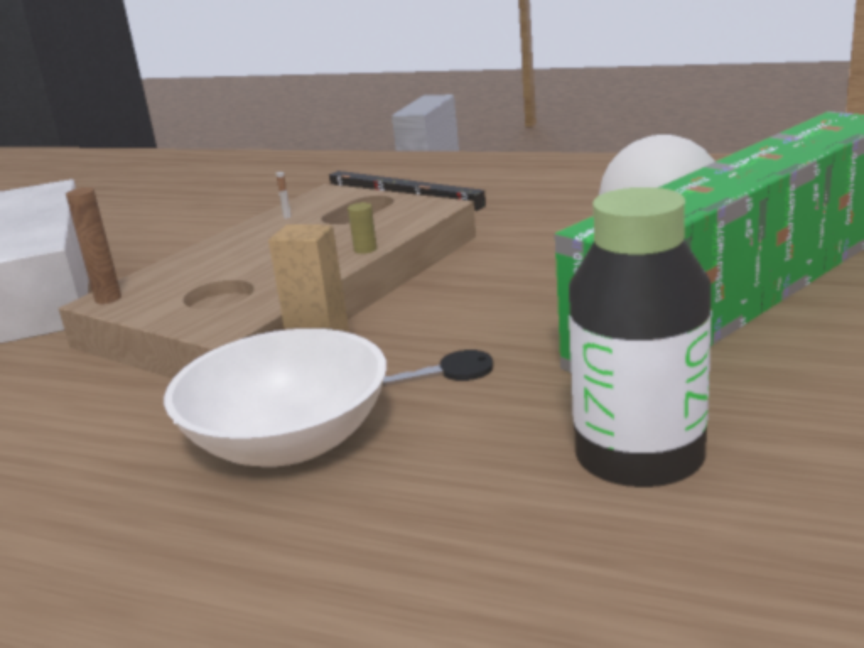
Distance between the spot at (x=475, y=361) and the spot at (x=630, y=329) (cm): 12.7
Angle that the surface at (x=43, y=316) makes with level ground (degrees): 90
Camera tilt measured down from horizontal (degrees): 25
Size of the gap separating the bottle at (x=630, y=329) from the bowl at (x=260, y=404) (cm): 7.4
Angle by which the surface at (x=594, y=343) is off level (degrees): 90
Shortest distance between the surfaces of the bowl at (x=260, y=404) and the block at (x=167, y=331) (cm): 0.9
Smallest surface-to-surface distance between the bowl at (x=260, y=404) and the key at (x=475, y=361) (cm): 1.8
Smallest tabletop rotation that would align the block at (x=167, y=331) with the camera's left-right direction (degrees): 56
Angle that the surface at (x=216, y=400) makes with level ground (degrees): 51
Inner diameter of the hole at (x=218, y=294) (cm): 3.6
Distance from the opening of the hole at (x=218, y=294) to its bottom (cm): 0.8
